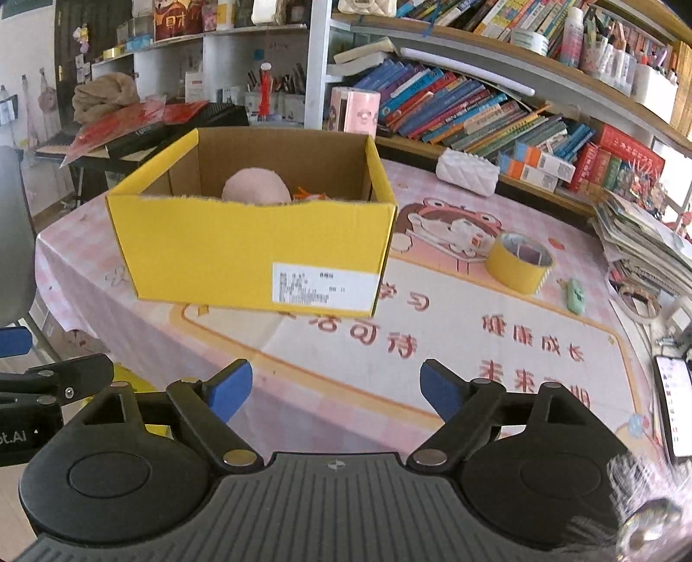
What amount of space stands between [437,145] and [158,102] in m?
0.85

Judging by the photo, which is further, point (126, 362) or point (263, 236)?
point (126, 362)

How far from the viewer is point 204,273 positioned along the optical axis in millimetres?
264

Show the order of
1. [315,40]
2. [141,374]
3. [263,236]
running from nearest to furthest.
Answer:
[263,236] → [141,374] → [315,40]

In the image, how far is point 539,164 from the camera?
553 millimetres

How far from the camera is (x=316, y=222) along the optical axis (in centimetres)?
23.1

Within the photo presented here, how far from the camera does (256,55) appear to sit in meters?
0.90

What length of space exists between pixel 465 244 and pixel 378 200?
0.21 meters

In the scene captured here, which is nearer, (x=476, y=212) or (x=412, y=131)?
(x=476, y=212)

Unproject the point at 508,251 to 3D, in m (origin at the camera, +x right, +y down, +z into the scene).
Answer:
(0.207, -0.042, 0.342)

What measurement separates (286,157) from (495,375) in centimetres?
35.5

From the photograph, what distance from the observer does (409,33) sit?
570 millimetres

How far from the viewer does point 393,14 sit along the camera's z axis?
490mm

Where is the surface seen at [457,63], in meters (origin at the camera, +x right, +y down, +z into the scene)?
(0.264, -0.475, 0.529)

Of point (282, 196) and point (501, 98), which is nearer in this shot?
point (282, 196)

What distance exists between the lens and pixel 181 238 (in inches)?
9.42

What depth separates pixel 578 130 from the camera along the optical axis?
514 mm

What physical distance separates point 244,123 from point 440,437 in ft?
3.01

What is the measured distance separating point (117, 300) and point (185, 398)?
276mm

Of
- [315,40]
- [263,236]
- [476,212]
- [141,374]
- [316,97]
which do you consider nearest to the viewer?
[263,236]

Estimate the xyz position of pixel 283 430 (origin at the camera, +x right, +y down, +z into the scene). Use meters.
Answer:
(-0.043, 0.120, 0.250)

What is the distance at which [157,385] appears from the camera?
37.0cm

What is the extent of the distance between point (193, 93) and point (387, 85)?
64.1 cm
